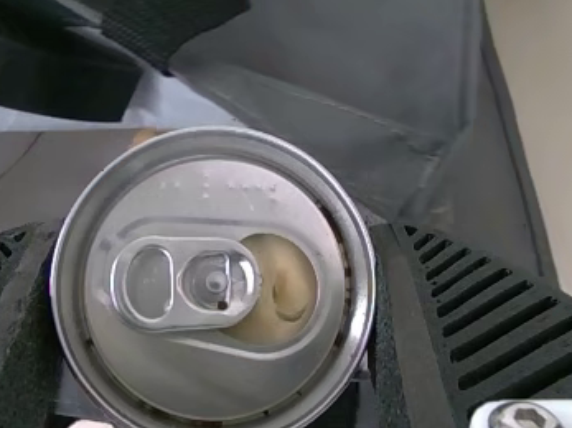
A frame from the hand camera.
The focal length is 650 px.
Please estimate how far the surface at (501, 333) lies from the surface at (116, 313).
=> 5.9 centimeters.
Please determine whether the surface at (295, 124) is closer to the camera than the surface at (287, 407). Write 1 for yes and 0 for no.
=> 0
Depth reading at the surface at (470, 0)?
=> 22.8 centimeters.
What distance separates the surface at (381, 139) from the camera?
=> 17.3 centimeters.
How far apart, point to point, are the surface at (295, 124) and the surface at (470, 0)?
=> 9.9 centimeters.
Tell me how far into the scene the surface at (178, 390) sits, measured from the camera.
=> 10.4 centimeters.
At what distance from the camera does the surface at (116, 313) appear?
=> 10.5 centimeters.
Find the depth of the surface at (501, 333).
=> 8.8 centimeters.
